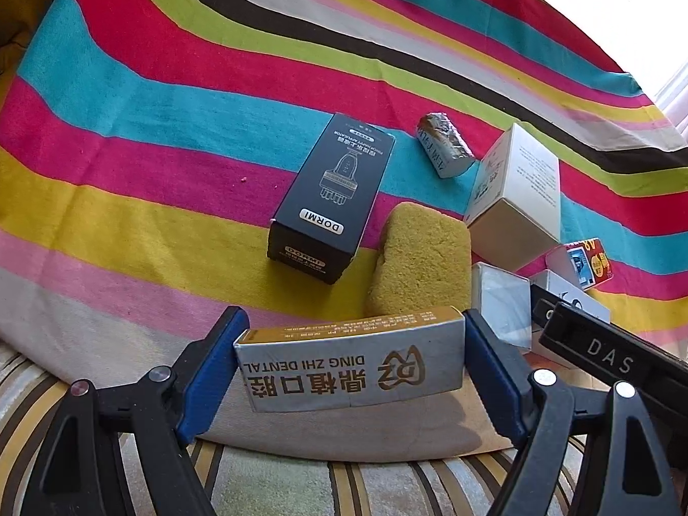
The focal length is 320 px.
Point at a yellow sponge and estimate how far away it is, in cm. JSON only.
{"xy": [418, 261], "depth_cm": 14.9}
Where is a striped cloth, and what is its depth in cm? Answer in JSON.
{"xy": [163, 138], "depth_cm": 17.4}
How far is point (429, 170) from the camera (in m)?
0.23
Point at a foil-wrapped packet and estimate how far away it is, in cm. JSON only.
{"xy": [444, 146], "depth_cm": 21.2}
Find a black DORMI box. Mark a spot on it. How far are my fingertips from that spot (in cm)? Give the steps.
Where the fingertips would meet: at (350, 307), depth: about 13.1 cm
Black DORMI box: at (332, 189), depth: about 14.3 cm
Forward = object depth - fingertip depth = 14.3 - 13.1 = 1.2 cm
Right of the fingertips: about -0.8 cm
Down from the fingertips: about -5.1 cm
Total distance = sqrt(forward^2 + right^2 + down^2) = sqrt(1.2^2 + (-0.8)^2 + (-5.1)^2) = 5.3 cm
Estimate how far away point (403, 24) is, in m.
0.37
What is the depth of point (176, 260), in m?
0.14
